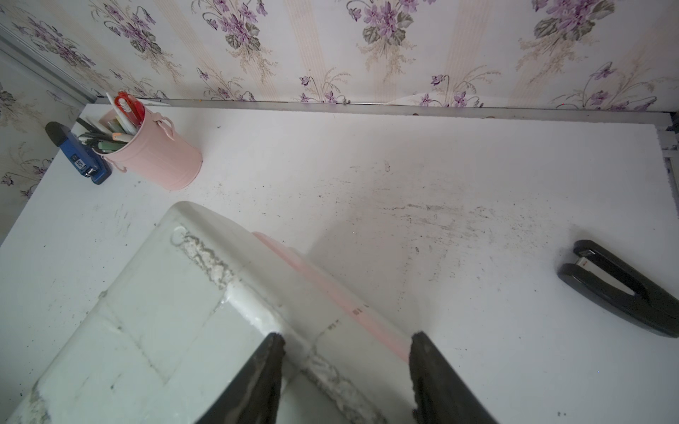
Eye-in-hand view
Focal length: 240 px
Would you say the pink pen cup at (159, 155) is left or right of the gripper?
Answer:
From what I can see, left.
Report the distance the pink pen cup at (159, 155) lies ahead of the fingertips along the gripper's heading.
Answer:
12.1 inches or so.
